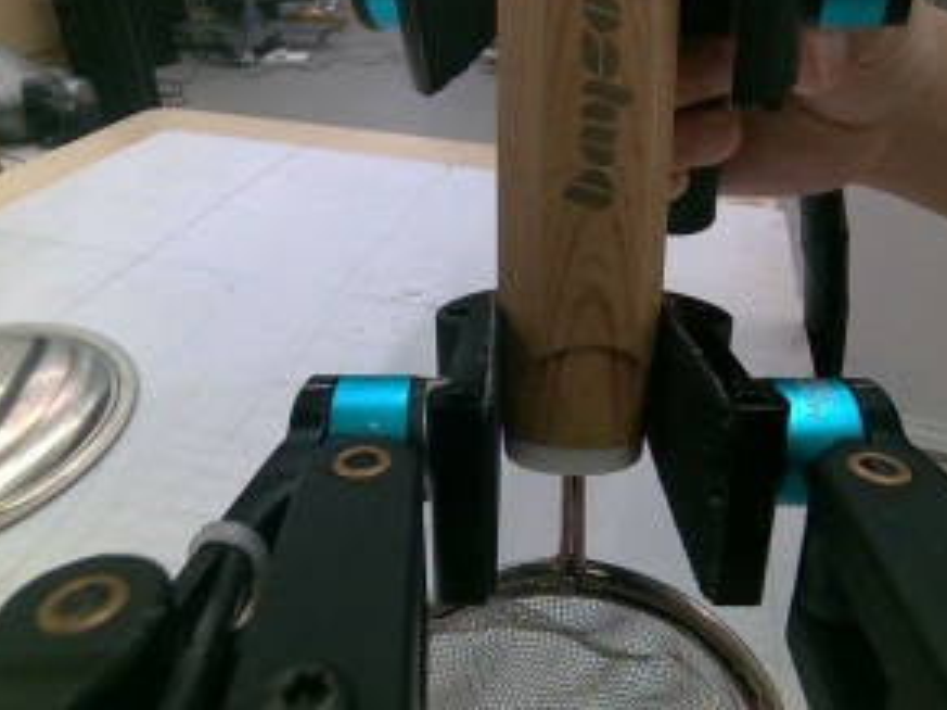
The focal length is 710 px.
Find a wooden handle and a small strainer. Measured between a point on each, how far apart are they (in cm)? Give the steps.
Wooden handle: pixel (600, 8), depth ~ 7.8 cm
Small strainer: pixel (587, 636), depth ~ 9.2 cm
Gap in the image plane ~ 7.6 cm
Depth gap = 9.2 - 7.8 = 1.4 cm
Total distance = sqrt(gap in the image plane**2 + depth gap**2) = sqrt(7.6**2 + 1.4**2) = 7.7 cm
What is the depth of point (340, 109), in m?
2.750
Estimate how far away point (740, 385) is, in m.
0.073
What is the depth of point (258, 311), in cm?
37.1
